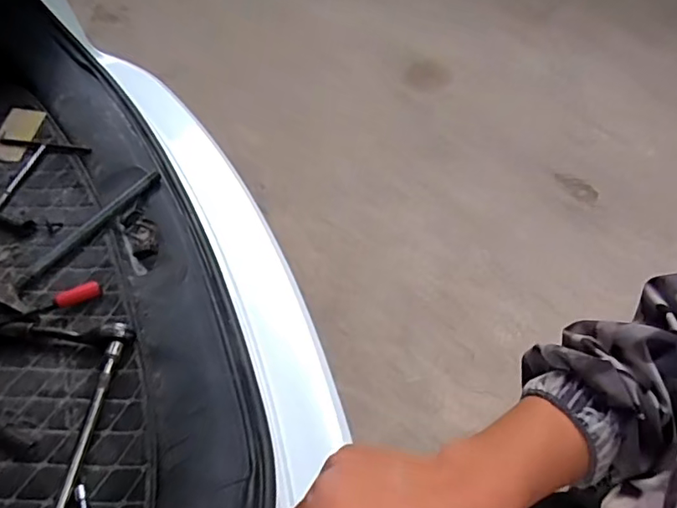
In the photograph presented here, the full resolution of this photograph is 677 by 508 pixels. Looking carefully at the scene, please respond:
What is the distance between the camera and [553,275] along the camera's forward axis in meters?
1.780

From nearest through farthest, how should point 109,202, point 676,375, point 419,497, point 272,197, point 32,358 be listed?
point 419,497, point 676,375, point 32,358, point 109,202, point 272,197

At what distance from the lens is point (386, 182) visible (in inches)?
80.75

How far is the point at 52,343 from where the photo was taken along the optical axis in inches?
32.65

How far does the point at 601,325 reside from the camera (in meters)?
0.363

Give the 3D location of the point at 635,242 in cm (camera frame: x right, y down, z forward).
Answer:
(103.6, -4.1, 179.0)

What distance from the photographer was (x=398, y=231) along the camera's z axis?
6.291ft

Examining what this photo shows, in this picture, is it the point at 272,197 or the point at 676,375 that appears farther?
the point at 272,197

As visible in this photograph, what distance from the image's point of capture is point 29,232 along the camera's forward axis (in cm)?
97.7

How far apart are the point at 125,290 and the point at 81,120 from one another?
1.468ft

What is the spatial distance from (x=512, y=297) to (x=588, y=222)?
49.1cm

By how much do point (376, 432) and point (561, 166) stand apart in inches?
50.26

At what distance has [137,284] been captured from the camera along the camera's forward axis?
0.879 meters

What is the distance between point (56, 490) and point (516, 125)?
2064 mm

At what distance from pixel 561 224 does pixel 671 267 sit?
15.08 inches

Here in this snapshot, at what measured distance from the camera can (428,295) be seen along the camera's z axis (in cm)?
172.8

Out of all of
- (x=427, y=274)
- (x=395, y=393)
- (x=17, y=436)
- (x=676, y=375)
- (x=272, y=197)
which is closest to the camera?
(x=676, y=375)

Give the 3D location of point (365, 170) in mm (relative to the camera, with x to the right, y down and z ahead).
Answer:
(109, -326, 2115)

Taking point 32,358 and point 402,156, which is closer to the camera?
point 32,358

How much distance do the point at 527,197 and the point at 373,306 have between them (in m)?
0.739

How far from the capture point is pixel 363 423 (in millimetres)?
1495

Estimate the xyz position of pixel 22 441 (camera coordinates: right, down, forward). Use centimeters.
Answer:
(-39.1, 23.4, 73.9)

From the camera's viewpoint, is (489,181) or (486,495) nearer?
(486,495)
